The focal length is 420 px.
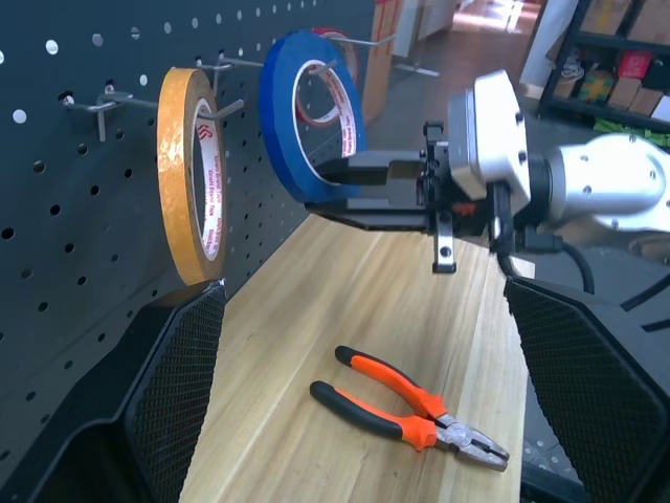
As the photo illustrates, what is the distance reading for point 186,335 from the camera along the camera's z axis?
77 millimetres

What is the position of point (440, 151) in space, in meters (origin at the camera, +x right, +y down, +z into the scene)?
(0.065, -0.063, 0.255)

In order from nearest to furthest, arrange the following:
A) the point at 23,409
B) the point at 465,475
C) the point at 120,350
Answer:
the point at 120,350, the point at 23,409, the point at 465,475

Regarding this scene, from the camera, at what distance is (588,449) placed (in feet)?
0.231

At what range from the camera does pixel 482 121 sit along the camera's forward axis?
19.9 cm

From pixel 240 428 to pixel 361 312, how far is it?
162 mm

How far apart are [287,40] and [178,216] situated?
5.45 inches

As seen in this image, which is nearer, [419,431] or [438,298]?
[419,431]

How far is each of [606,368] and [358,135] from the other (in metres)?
0.285

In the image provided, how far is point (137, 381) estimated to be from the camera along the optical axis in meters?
0.061

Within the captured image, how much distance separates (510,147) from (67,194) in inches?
8.32

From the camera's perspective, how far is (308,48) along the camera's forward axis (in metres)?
0.254

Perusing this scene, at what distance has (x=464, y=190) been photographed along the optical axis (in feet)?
0.725

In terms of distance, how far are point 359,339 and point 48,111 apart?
0.299 meters

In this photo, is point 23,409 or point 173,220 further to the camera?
point 23,409

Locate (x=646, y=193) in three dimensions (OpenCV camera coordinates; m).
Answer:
(0.183, -0.035, 0.238)

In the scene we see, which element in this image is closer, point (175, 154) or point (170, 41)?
point (175, 154)

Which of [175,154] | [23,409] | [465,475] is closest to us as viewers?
[175,154]

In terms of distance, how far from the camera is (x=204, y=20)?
9.47 inches

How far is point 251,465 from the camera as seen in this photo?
291mm

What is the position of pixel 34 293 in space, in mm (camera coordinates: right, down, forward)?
(-145, 20, 197)

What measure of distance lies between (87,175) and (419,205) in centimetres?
18.2

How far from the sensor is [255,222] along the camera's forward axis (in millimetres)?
413
